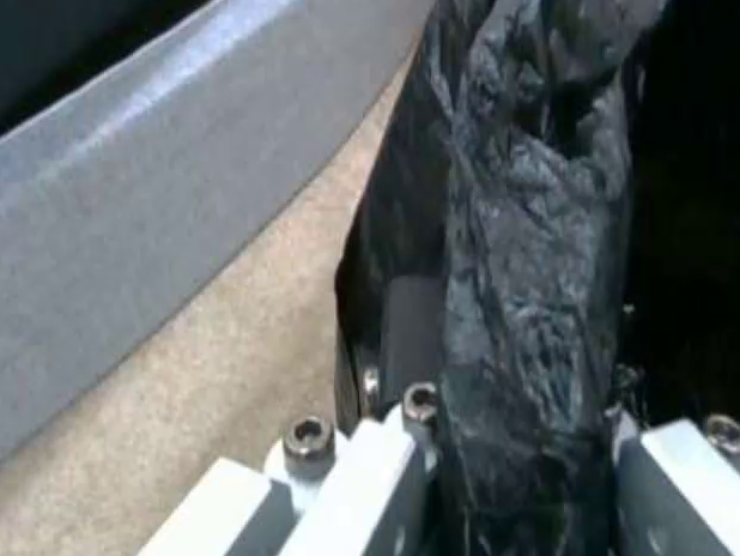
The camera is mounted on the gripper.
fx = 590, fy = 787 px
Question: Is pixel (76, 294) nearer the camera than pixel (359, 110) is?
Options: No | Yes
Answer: Yes

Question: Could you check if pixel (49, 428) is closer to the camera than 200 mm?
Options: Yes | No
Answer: No

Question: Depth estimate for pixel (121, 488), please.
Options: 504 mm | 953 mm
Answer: 504 mm

